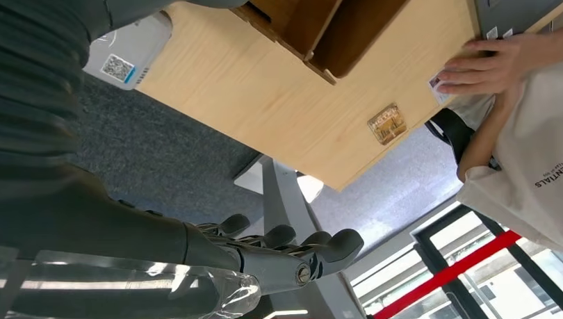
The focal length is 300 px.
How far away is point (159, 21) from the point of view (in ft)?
0.88

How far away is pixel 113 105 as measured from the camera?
1.17m

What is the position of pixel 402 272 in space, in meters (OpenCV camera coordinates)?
(1.517, 1.417, 3.725)

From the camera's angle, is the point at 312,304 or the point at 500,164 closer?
the point at 500,164

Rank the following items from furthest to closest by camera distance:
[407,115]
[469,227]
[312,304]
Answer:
[469,227] → [312,304] → [407,115]

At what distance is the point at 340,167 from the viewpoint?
59.5cm

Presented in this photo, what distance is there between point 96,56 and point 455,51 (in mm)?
504

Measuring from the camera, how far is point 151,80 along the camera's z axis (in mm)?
333

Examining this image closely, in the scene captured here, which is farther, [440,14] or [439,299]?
[439,299]

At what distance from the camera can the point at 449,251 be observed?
341.6 cm

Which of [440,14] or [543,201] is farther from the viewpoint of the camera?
[543,201]

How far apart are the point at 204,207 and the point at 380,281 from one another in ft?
9.79

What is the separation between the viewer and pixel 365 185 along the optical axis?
2382 mm

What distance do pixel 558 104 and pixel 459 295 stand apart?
303.0cm

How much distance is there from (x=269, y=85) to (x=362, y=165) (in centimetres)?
30.7

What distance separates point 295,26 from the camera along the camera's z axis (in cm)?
25.6

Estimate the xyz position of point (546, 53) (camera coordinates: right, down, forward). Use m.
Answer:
(0.432, -0.172, 0.489)

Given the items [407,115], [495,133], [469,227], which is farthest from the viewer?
[469,227]

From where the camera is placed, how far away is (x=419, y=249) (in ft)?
11.73

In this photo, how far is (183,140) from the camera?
4.639ft

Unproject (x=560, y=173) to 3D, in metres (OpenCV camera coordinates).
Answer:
(0.627, 0.031, 0.668)

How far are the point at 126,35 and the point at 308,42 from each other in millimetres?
163

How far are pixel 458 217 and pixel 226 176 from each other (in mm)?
2811
